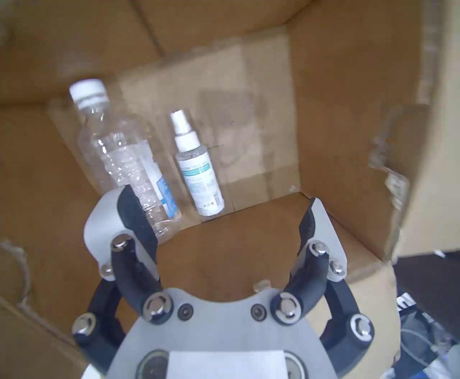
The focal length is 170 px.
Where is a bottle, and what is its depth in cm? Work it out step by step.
Location: (112, 142)
Opposite edges: (80, 80), (166, 240)
Span in pixels = √((166 − 80)² + (240 − 80)²) = 182 px
True span ≈ 18.6 cm
Depth = focal length × true span ÷ span in pixels = 170 × 18.6 ÷ 182 = 17.4 cm
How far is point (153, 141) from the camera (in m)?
0.218
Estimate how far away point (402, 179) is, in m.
0.119
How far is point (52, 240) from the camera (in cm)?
14.5
